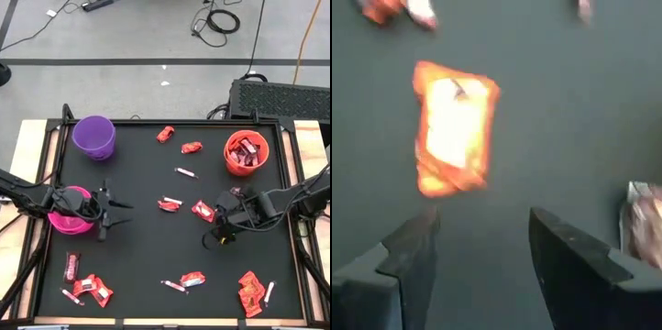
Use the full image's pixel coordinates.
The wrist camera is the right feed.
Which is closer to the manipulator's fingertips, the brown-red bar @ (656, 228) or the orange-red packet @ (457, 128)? The orange-red packet.
